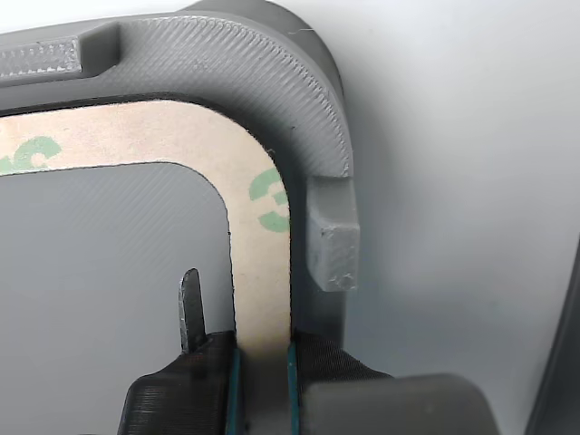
[INFO] deeper of the point at x=509, y=50 and the point at x=535, y=341: The point at x=535, y=341.
[INFO] the point at x=527, y=408 depth from viewpoint: 210 millimetres.
[INFO] the point at x=374, y=22 to the point at x=176, y=41 straight line: 65 millimetres.
[INFO] camera range to the point at x=380, y=212: 176 millimetres.
[INFO] closest to lens, the point at x=416, y=267 or the point at x=176, y=41: The point at x=176, y=41.
[INFO] the point at x=374, y=22 depth (from camera): 152 millimetres.
